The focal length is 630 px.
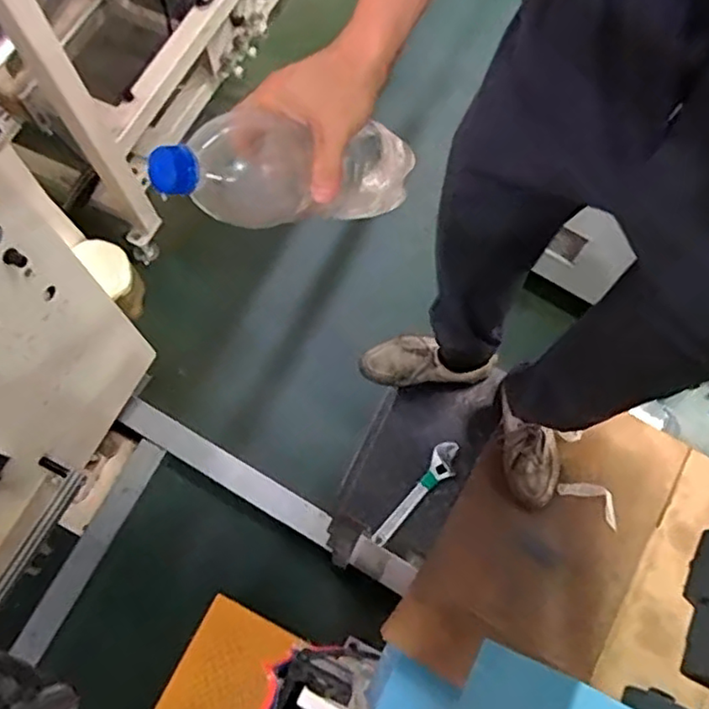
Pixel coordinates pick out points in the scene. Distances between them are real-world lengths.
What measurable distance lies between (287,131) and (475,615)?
0.995 metres

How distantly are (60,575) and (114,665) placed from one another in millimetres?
367

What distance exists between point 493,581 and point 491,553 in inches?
2.02

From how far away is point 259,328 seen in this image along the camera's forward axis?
2.659m

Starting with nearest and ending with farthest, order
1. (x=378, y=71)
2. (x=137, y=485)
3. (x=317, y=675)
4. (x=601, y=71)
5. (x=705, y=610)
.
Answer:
(x=378, y=71), (x=601, y=71), (x=705, y=610), (x=317, y=675), (x=137, y=485)

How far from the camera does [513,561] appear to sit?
3.918 ft

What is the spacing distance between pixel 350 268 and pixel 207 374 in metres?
0.731

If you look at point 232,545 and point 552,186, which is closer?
point 552,186

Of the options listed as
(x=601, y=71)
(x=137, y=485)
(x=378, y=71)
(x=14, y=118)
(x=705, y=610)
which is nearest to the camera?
(x=378, y=71)

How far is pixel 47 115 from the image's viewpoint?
221.3 centimetres

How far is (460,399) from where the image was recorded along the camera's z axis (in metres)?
1.295

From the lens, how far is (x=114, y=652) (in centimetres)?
213.4

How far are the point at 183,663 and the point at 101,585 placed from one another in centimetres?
48.4

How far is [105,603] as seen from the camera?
2.197 meters

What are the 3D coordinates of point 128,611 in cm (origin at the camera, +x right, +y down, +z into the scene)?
(-78.7, 89.8, 219.8)

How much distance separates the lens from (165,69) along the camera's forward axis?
7.880 feet

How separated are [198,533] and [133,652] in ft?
1.418

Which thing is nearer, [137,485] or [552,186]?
[552,186]

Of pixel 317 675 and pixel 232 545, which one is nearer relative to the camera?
pixel 317 675

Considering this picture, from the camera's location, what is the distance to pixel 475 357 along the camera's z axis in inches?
46.03

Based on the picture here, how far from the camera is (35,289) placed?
1.533 m

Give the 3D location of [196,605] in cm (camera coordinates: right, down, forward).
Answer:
(-56.0, 89.1, 224.1)

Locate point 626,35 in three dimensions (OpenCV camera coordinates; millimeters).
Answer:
(234, -275, 543)
